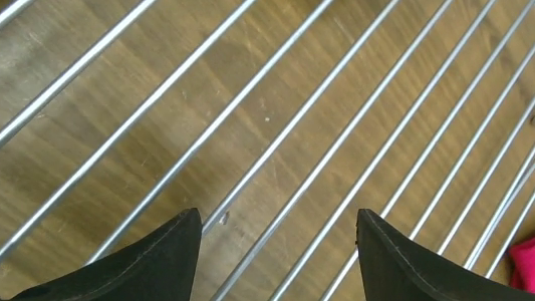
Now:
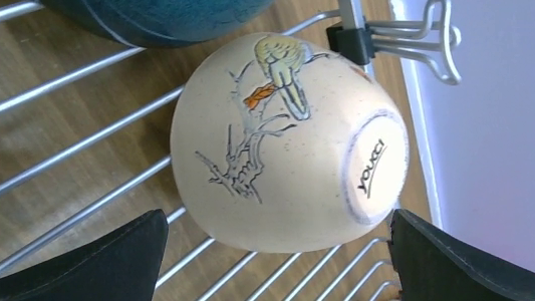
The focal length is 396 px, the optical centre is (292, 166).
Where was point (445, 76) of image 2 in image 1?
out of view
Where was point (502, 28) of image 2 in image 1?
out of view
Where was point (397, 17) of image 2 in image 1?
out of view
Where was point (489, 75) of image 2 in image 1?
out of view
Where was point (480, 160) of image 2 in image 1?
out of view
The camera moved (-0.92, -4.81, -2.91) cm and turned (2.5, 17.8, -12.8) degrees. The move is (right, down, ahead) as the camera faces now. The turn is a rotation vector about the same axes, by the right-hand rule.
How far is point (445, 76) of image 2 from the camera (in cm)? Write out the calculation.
In image 1: out of view, so can't triangulate
Depth ≈ 19.0 cm
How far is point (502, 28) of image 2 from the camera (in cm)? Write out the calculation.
In image 1: out of view, so can't triangulate
Depth ≈ 32.7 cm
